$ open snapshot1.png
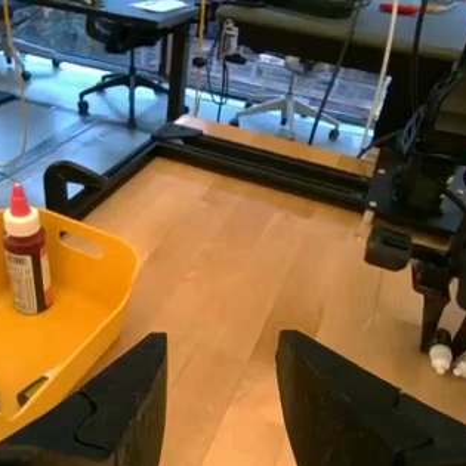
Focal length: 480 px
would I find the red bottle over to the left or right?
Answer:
Left.
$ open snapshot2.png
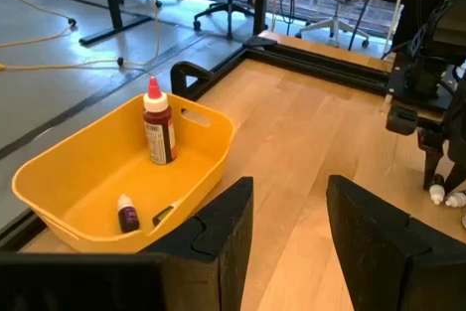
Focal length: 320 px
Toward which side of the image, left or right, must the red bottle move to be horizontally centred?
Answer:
Right.
